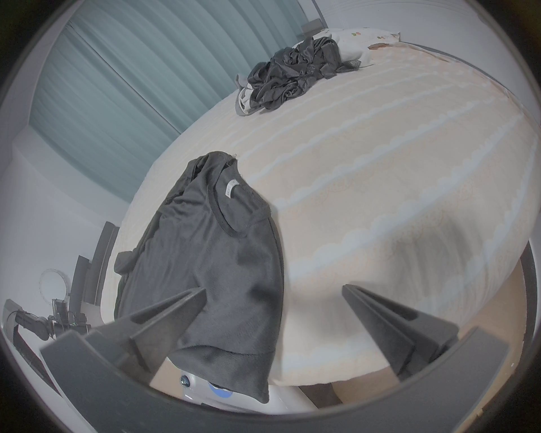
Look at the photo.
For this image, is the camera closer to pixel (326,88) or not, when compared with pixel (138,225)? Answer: yes
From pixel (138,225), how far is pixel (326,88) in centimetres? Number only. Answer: 78.7
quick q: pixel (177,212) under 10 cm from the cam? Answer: no
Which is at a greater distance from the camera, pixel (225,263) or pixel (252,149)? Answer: pixel (252,149)
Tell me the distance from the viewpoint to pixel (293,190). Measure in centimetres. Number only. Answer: 17.4
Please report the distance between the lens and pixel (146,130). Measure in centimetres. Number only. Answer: 117.9
